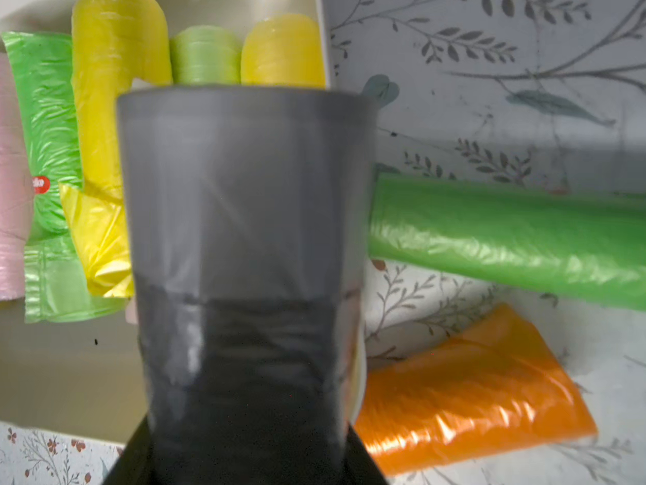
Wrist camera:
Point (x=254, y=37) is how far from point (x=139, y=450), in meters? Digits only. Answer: 0.172
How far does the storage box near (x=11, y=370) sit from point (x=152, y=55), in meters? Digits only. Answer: 0.276
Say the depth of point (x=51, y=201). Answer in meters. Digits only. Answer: 0.156
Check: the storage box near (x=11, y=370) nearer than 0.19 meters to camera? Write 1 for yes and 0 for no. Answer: 0
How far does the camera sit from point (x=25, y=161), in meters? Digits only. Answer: 0.166
